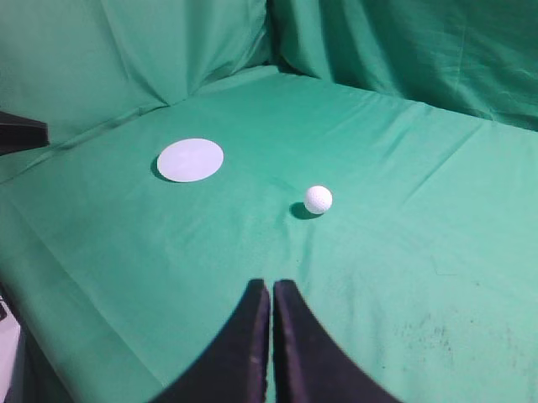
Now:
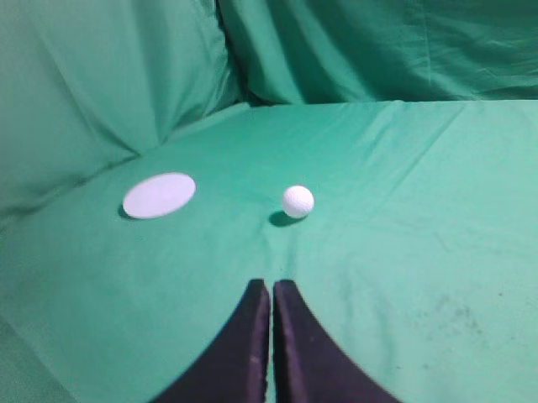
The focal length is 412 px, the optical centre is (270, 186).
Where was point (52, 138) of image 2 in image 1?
[92, 82]
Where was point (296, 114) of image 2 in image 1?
[323, 93]
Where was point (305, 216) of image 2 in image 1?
[323, 213]
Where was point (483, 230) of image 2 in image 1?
[471, 260]
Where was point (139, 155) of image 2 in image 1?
[169, 106]
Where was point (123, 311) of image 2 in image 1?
[163, 273]
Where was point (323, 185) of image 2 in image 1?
[341, 183]
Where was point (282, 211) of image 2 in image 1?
[303, 204]
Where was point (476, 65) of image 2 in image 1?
[501, 86]
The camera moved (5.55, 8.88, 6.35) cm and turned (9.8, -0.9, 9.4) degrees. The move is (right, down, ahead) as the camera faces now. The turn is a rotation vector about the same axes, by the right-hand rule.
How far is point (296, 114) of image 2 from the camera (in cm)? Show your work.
In image 1: (323, 93)
Lens distortion: small
Corrected for the turn = (323, 93) rotated by (-9.8, 0.9, -9.4) degrees = (318, 157)
Shift in y = 157 - 114 = 43 px
Pixels from centre = 157 - 186 = -29 px
Depth = (focal length × move down - pixels from centre × move ahead) / shift = (412 × 8.88 - (-29) × 6.35) / 43 = (3658.56 - (-184.15)) / 43 = 3842.71 / 43 = 89.4 cm
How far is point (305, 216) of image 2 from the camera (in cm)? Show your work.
In image 1: (323, 213)
Lens distortion: small
Corrected for the turn = (323, 213) rotated by (-9.8, 0.9, -9.4) degrees = (341, 275)
Shift in y = 275 - 216 = 59 px
Pixels from centre = 275 - 186 = 89 px
Depth = (focal length × move down - pixels from centre × move ahead) / shift = (412 × 8.88 - 89 × 6.35) / 59 = (3658.56 - 565.15) / 59 = 3093.41 / 59 = 52.4 cm
